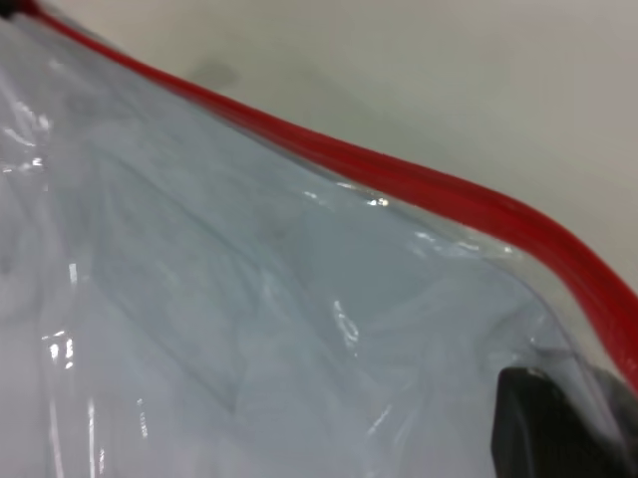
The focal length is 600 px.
Quick check: how far is the point at (603, 100) from the point at (628, 416) in cm? Answer: about 20.9 cm
The point at (628, 416) or the point at (343, 62): which one is nearer the camera? Answer: the point at (628, 416)
What's the depth to the point at (625, 136) in cm? Answer: about 27.1 cm
How far back from the lens is the point at (625, 199) in cm? Answer: about 26.0 cm
Is the point at (579, 184) at less than 40 cm from the camera? Return a boolean. Answer: true
How far is the point at (625, 136) to the point at (343, 62) in cm? Answer: about 14.1 cm
Say how far the point at (625, 199) is from the point at (571, 205). Report lengths in cm. Answer: about 2.2 cm
